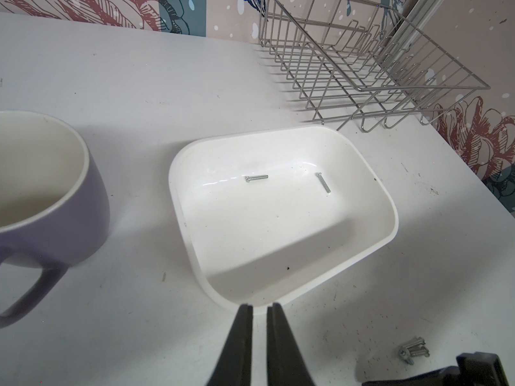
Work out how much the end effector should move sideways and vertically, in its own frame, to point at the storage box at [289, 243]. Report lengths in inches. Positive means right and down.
1.4, 3.5

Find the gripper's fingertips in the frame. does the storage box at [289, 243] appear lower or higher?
higher

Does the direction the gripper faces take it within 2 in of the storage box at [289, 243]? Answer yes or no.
no

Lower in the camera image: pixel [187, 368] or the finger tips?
pixel [187, 368]

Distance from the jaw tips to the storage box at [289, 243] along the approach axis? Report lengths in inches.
5.8

